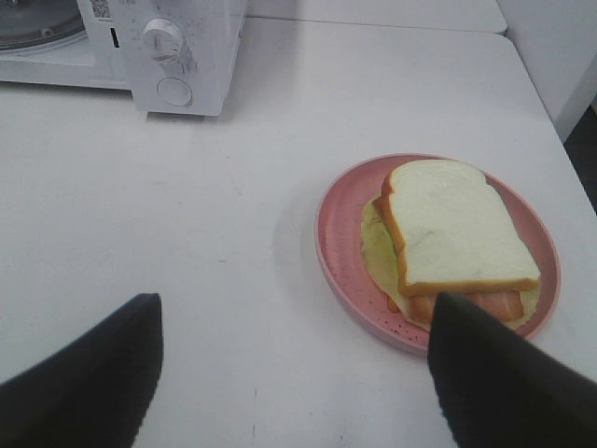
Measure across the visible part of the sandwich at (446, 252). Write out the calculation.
True span: about 12.6 cm
Endpoints: (381, 288), (510, 219)
Span in the image = sqrt((510 - 381)^2 + (288 - 219)^2) = 146 px
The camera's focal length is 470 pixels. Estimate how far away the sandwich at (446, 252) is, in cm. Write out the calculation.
Distance = focal length * true span / span in the image = 470 * 12.6 / 146 = 40.6 cm
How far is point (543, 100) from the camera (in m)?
0.585
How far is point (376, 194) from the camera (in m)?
0.452
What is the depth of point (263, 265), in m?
0.416
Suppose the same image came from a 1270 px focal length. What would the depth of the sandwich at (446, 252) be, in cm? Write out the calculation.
Distance = focal length * true span / span in the image = 1270 * 12.6 / 146 = 109.6 cm
